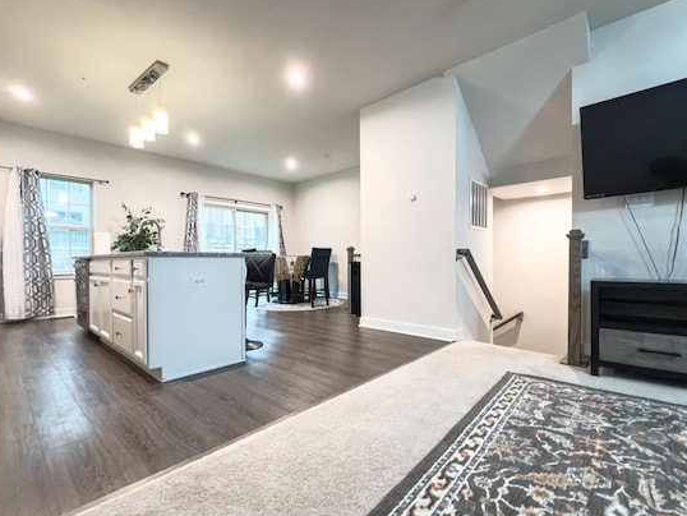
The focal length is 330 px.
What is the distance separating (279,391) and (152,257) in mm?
1246

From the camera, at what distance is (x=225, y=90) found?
146 inches

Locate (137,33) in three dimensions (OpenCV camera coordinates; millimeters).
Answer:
(-1742, -1884, 2704)

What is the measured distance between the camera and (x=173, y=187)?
609cm

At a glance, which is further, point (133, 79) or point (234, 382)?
point (133, 79)

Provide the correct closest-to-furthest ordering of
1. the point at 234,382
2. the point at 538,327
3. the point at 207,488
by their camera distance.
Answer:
the point at 207,488 < the point at 234,382 < the point at 538,327

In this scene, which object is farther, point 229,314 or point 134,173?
point 134,173

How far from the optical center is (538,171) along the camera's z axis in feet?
13.1

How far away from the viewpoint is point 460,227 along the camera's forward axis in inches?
139

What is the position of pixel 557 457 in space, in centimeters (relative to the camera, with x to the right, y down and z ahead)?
(89, 84, 140)

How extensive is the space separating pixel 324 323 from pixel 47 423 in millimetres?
2992

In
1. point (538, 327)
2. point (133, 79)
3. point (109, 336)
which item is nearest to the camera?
point (109, 336)

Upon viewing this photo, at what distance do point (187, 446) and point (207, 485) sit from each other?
0.35 metres

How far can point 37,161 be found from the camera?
4661 mm

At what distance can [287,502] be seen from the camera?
111 cm

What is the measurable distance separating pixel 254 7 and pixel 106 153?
4.35 meters

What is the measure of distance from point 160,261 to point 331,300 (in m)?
4.67

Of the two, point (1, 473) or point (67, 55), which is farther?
point (67, 55)

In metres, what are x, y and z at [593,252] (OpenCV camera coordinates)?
(2.07, -0.04, 2.82)

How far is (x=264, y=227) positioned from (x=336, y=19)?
18.4ft

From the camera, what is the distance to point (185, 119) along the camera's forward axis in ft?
14.5

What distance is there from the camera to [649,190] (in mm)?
2517

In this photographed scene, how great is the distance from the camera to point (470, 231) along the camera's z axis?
3.80 metres
